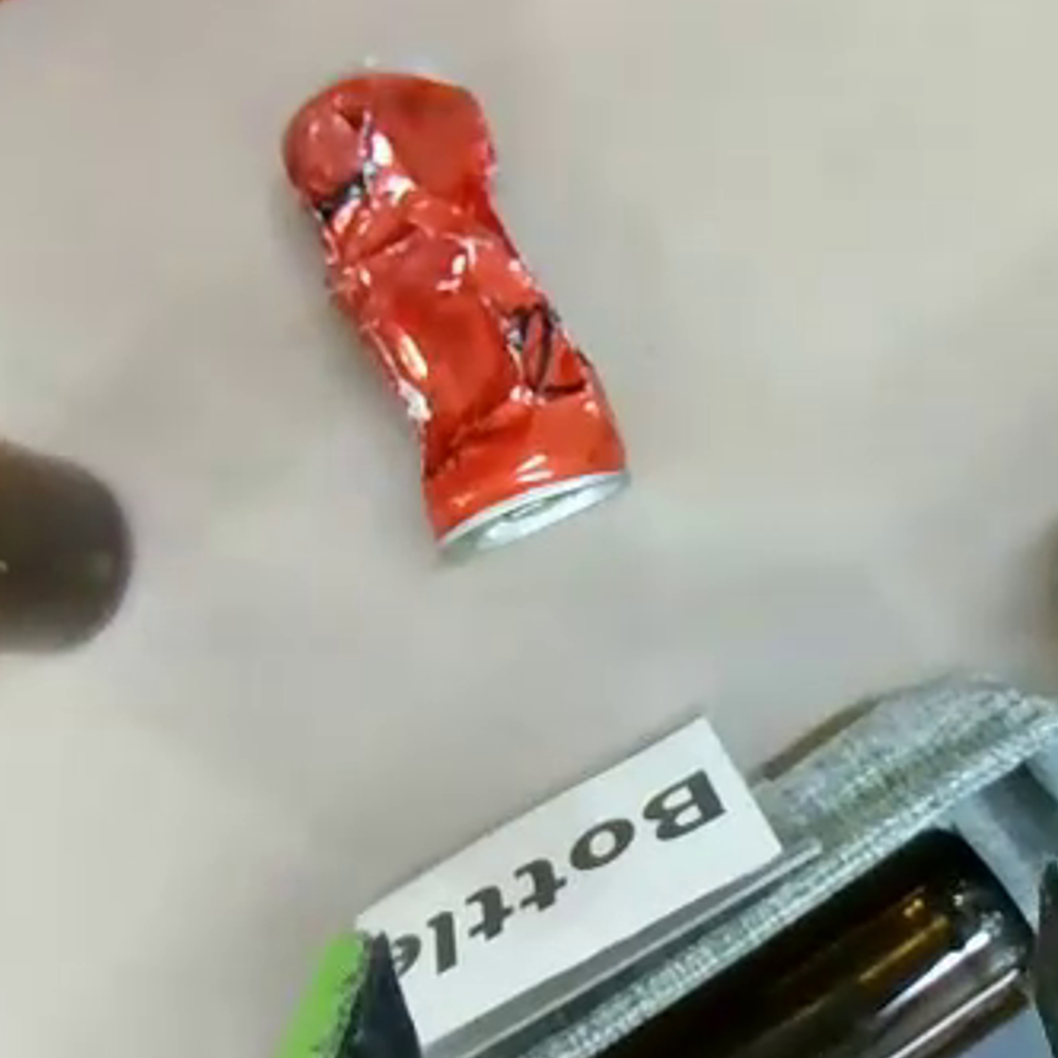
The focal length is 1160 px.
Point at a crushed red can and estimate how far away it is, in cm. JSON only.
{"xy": [390, 148], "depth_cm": 26.3}
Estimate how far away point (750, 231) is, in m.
0.316
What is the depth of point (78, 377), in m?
0.300
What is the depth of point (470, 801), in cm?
30.9
